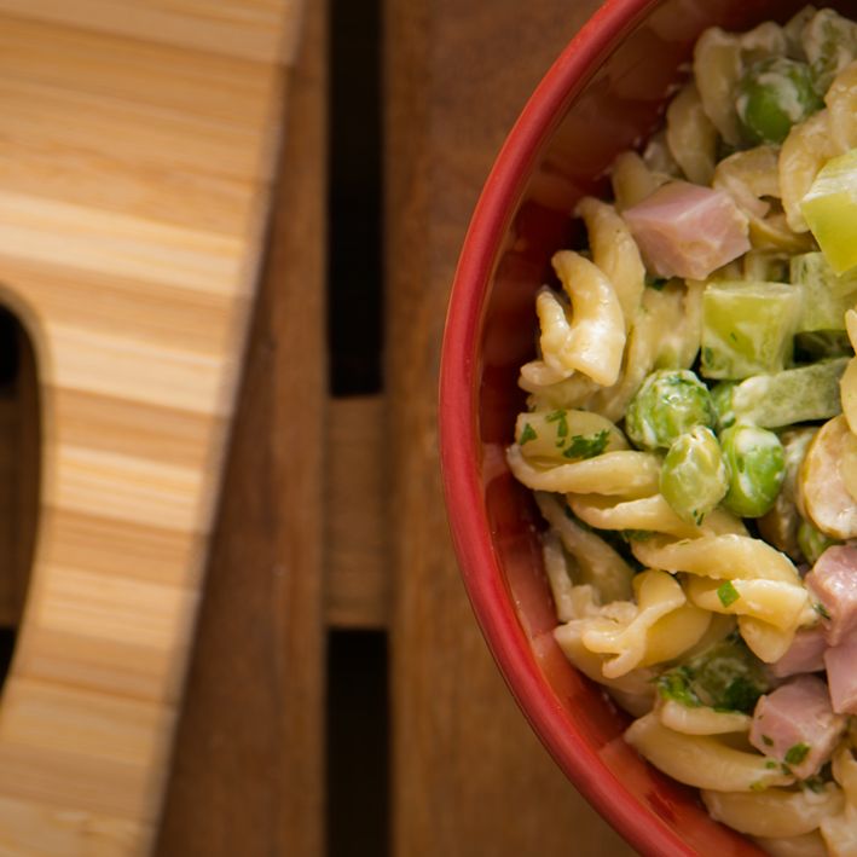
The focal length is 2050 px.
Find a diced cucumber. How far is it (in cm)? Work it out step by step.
Pixel: (789, 395)
Edge pixels: (729, 409), (838, 384)
Size in the image = sqrt((838 - 729)^2 + (409 - 384)^2) = 112 px
Real size ≈ 1.2 cm
Distance from the camera = focal length * real size / size in the image = 2050 * 1.2 / 112 = 22.0 cm
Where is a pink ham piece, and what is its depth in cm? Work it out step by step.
Pixel: (688, 230)
Edge pixels: (625, 221), (748, 238)
Size in the image = sqrt((748 - 625)^2 + (238 - 221)^2) = 124 px
Real size ≈ 1.4 cm
Distance from the camera = focal length * real size / size in the image = 2050 * 1.4 / 124 = 23.1 cm
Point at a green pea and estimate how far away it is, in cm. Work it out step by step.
Pixel: (694, 474)
Edge pixels: (689, 521), (699, 426)
Size in the image = sqrt((699 - 689)^2 + (521 - 426)^2) = 96 px
Real size ≈ 1.0 cm
Distance from the camera = focal length * real size / size in the image = 2050 * 1.0 / 96 = 21.4 cm
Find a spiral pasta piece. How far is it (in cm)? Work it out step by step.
Pixel: (702, 759)
Edge pixels: (625, 734), (789, 783)
Size in the image = sqrt((789 - 625)^2 + (783 - 734)^2) = 171 px
Real size ≈ 1.9 cm
Distance from the camera = focal length * real size / size in the image = 2050 * 1.9 / 171 = 22.8 cm
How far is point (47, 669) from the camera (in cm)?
27.9
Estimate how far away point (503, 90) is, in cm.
27.7
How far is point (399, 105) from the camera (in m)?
0.284
